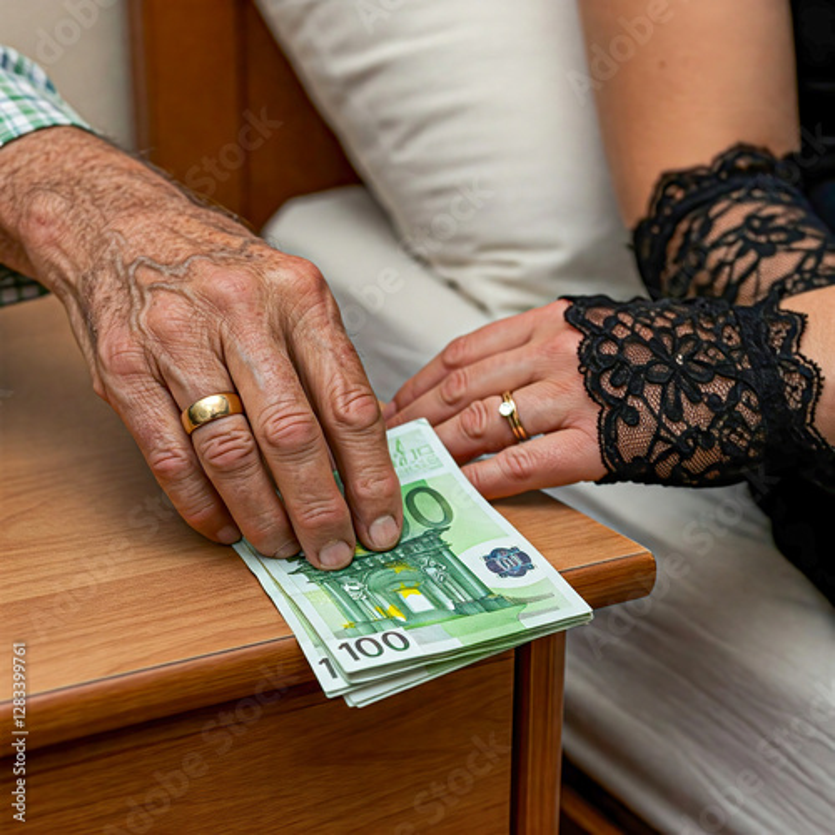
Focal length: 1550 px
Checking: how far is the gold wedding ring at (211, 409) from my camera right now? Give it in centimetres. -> 49.7
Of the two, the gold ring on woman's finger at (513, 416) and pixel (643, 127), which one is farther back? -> pixel (643, 127)
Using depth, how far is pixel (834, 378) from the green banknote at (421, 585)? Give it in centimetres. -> 17.1
